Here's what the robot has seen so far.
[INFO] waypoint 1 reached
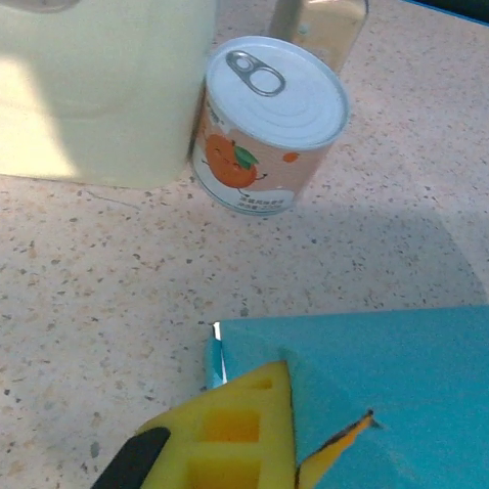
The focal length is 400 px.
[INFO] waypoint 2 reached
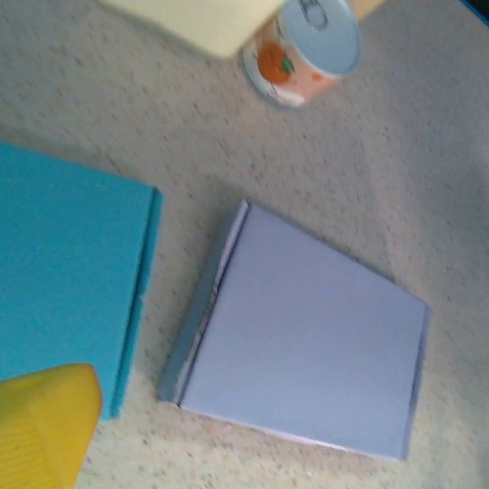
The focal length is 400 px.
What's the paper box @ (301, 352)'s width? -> Roughly 13.5 cm.
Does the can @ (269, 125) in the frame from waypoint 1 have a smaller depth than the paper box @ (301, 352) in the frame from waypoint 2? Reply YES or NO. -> YES.
